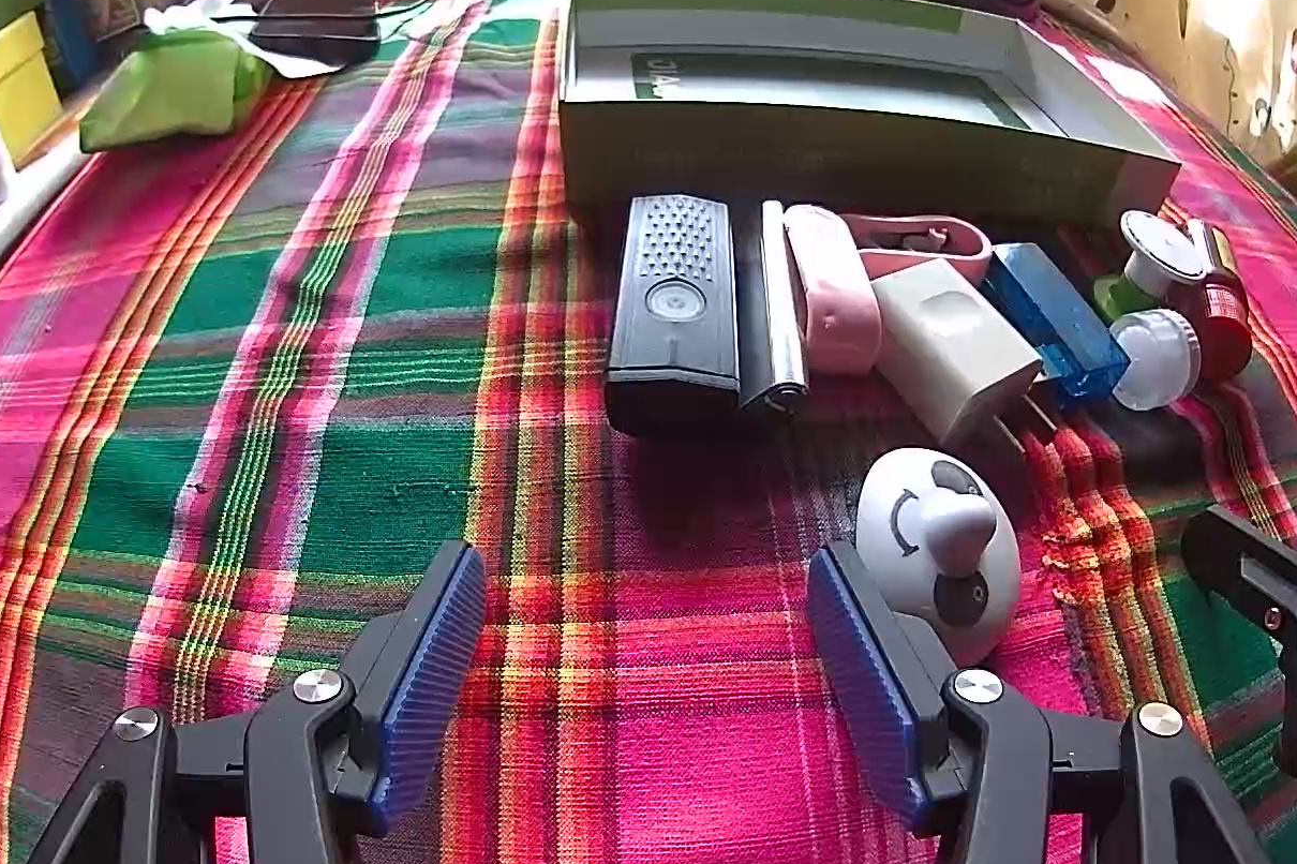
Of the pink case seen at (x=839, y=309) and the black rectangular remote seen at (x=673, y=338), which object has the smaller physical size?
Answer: pink case
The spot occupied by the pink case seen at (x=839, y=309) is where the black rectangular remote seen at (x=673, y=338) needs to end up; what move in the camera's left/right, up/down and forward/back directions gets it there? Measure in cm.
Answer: 3.8 to the right, 0.7 up, 0.7 forward
